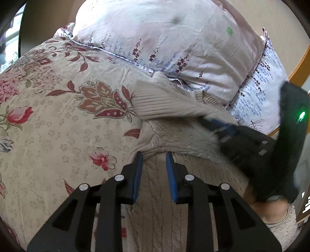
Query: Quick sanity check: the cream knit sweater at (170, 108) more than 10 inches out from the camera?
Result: No
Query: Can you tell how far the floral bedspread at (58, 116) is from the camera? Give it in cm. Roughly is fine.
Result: 10 centimeters
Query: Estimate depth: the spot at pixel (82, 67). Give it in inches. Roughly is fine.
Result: 7 inches
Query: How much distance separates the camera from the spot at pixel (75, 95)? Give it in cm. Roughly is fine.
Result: 13 centimeters
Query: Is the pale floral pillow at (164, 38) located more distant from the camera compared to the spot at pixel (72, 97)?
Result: Yes
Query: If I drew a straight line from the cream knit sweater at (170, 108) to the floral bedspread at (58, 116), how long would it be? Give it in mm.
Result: 148 millimeters
